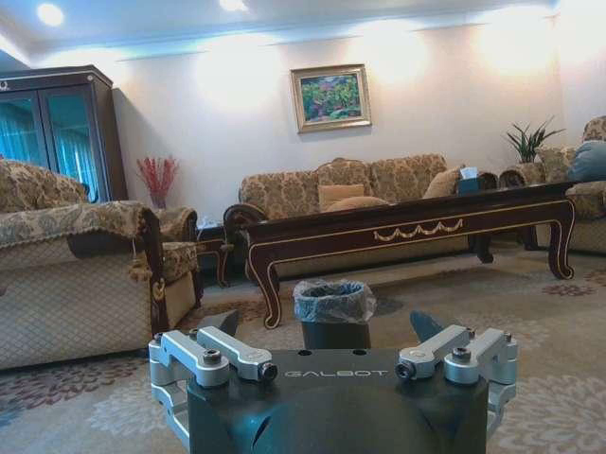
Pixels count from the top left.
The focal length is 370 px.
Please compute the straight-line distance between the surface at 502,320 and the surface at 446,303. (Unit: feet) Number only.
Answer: 1.1
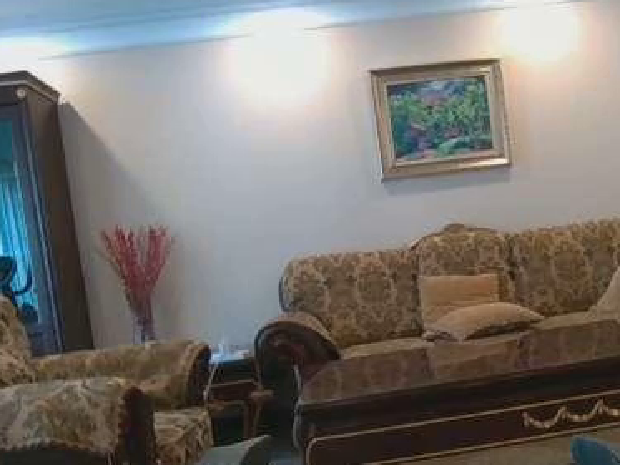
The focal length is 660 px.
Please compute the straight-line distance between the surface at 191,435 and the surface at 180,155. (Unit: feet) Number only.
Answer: 7.5
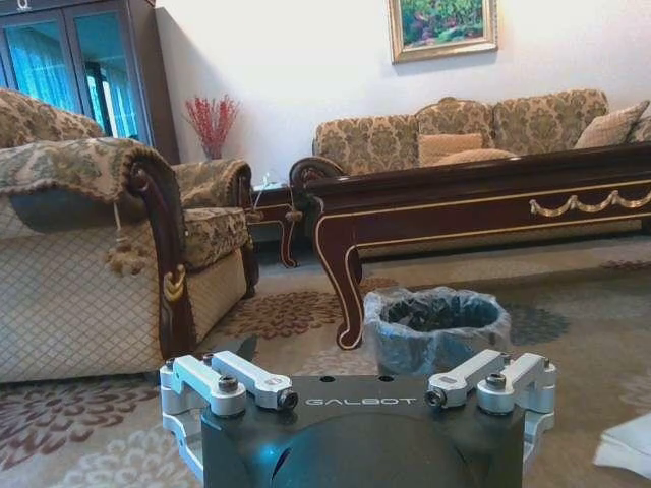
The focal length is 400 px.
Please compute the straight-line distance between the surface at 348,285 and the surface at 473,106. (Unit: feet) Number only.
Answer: 7.4
